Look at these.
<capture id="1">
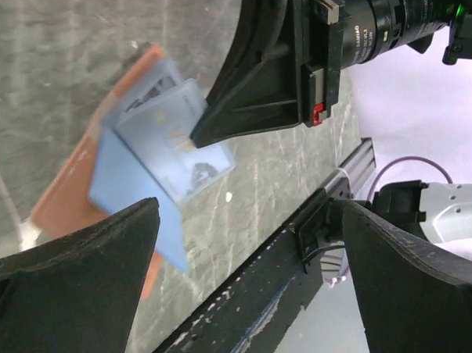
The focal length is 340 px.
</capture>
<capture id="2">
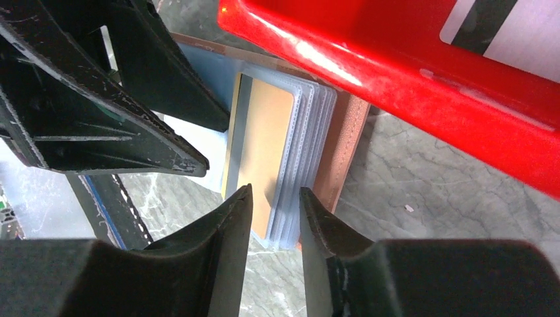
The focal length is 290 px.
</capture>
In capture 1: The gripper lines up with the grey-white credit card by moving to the left.
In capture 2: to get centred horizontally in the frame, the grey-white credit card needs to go left.
